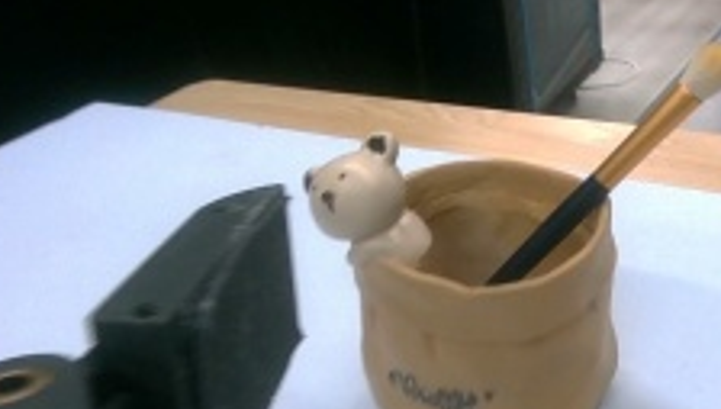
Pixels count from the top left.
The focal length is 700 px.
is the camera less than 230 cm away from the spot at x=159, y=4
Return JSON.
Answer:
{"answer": true}
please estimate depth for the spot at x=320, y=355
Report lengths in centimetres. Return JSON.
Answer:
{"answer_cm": 28.7}
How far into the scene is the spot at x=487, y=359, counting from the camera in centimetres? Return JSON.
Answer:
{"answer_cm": 18.6}
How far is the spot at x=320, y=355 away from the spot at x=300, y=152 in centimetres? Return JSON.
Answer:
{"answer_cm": 20.0}
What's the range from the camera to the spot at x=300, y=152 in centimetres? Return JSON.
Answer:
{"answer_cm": 46.3}
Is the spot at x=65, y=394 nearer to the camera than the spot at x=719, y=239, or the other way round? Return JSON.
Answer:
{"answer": "spot at x=65, y=394"}
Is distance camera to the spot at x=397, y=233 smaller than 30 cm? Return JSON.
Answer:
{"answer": true}
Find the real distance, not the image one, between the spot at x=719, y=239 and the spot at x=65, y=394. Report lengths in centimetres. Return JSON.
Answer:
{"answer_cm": 28.5}
